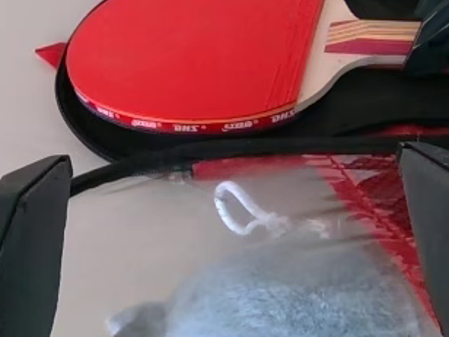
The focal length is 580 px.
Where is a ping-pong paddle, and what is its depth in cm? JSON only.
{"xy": [213, 50], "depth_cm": 32.0}
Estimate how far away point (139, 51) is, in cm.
32.9
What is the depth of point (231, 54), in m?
0.317
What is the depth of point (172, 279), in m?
0.263
